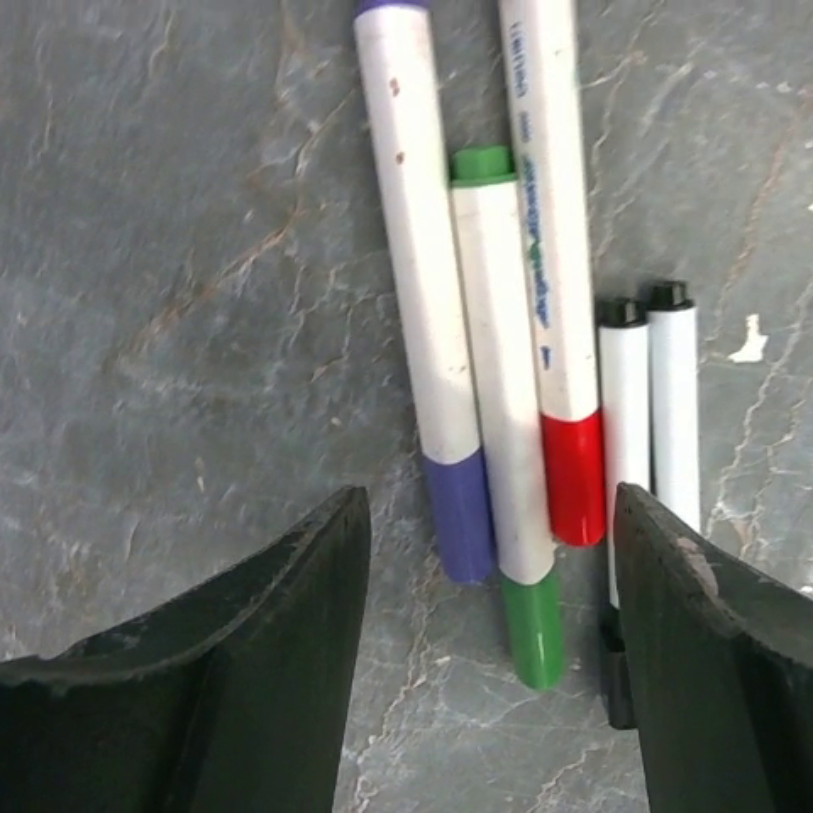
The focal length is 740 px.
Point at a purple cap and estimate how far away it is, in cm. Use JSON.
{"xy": [459, 517], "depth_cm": 15.9}
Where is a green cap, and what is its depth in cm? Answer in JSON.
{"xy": [536, 627], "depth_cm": 16.9}
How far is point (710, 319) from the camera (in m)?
0.158
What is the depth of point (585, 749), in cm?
19.4
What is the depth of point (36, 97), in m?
0.137
